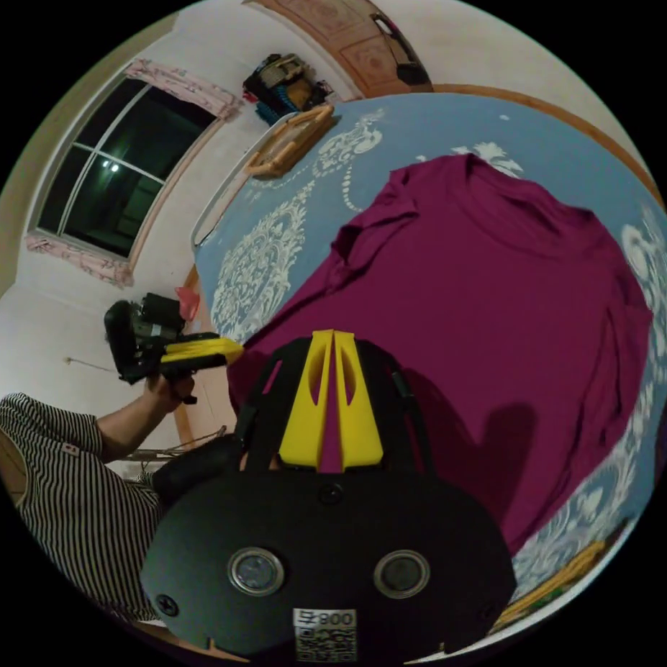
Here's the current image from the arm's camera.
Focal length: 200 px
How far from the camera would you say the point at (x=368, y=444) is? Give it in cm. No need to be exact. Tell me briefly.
The point at (x=368, y=444) is at a depth of 6 cm.
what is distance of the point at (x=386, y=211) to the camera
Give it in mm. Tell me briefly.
From where the picture was taken, the point at (x=386, y=211) is about 411 mm away.
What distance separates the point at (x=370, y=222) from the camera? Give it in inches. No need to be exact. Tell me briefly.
The point at (x=370, y=222) is at a depth of 17 in.
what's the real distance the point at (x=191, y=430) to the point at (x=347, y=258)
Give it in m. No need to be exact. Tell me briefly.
Straight-line distance, the point at (x=191, y=430) to the point at (x=347, y=258): 3.41 m.
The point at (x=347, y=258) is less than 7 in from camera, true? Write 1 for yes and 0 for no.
0
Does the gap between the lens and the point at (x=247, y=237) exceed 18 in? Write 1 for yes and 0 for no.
1
